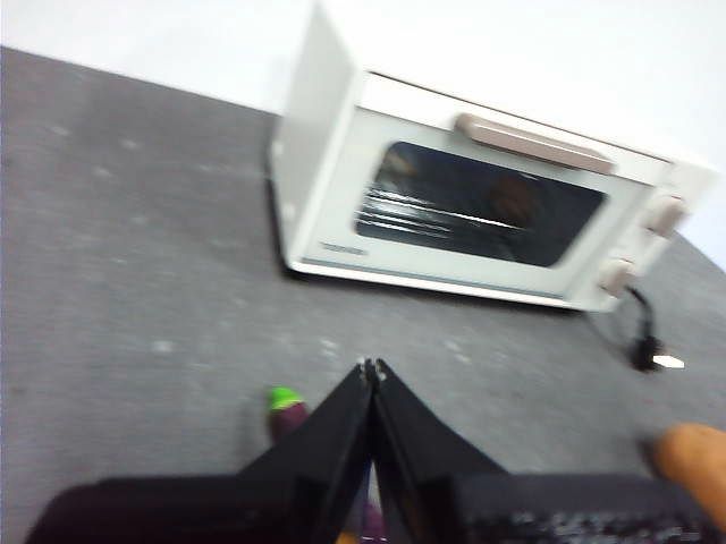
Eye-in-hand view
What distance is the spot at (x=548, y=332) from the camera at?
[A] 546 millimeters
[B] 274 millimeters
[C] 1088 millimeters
[A] 546 millimeters
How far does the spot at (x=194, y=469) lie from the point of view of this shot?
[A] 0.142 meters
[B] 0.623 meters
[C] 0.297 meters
[C] 0.297 meters
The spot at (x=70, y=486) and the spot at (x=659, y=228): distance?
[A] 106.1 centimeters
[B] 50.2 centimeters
[B] 50.2 centimeters
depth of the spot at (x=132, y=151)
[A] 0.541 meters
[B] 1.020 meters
[A] 0.541 meters
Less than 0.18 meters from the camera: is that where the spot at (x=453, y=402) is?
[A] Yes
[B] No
[B] No
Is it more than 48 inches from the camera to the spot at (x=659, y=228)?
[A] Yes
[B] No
[B] No
